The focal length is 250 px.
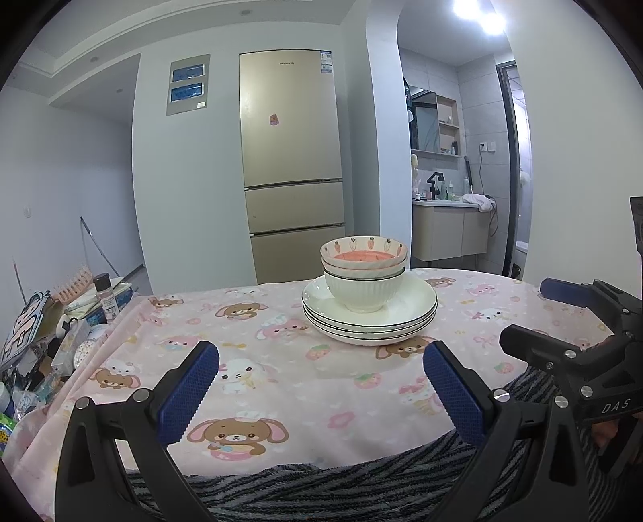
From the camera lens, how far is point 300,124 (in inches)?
44.41

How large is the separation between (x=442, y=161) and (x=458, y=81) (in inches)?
39.30

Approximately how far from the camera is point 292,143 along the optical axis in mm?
1153

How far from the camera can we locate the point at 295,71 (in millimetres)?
1011

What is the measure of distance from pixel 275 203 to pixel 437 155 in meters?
1.560

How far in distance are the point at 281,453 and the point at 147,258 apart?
6.510 feet

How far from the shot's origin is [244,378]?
26.5 cm

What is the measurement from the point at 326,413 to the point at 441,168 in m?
2.266

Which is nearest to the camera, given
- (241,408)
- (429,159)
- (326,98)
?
(241,408)

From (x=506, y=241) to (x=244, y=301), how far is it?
216.3cm

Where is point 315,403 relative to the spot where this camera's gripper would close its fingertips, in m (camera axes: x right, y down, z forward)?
(-0.006, 0.103, 0.099)

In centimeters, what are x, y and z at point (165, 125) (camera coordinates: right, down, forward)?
(-115.5, -108.0, 131.8)

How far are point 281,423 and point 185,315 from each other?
31.1 centimetres

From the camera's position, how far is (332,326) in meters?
0.305

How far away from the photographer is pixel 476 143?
1747 mm

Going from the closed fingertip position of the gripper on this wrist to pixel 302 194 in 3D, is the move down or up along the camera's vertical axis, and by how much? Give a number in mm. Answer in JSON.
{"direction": "up", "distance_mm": 437}

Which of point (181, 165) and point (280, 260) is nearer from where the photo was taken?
point (280, 260)

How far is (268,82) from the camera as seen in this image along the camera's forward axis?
3.294 ft

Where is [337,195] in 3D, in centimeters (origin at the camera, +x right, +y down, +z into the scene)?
(8.7, -40.8, 129.9)

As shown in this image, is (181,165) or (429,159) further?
(429,159)

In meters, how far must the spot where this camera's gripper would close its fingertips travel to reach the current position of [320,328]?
0.192

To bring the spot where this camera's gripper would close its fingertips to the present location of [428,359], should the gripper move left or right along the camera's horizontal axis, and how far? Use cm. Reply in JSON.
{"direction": "right", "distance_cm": 4.9}

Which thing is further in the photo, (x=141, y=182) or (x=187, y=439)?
(x=141, y=182)

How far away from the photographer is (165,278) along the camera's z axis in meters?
1.698

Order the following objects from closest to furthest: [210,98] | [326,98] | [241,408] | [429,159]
1. [241,408]
2. [326,98]
3. [210,98]
4. [429,159]

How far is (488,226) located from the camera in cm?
169.9

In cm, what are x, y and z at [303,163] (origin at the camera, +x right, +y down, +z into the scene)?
(-9.4, -56.1, 120.0)
